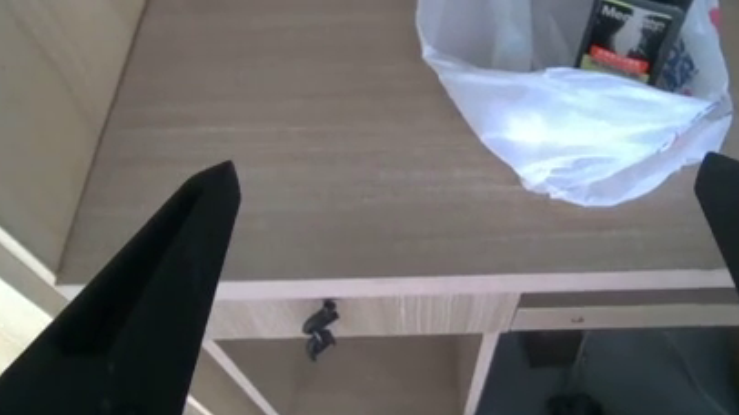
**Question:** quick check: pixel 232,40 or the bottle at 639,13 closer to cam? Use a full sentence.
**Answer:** Depth-wise, of pixel 232,40 and the bottle at 639,13, the nearer is the bottle at 639,13.

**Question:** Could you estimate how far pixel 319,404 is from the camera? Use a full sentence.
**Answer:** The depth of pixel 319,404 is 94.8 cm.

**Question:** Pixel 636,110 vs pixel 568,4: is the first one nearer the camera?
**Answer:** yes

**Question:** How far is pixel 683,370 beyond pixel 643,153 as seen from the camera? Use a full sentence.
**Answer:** The range offset of pixel 683,370 beyond pixel 643,153 is 64.9 cm.

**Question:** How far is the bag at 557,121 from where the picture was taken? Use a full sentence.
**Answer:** The depth of the bag at 557,121 is 38.0 cm.

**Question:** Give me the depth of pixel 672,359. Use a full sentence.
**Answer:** Looking through the camera, pixel 672,359 is about 104.7 cm away.

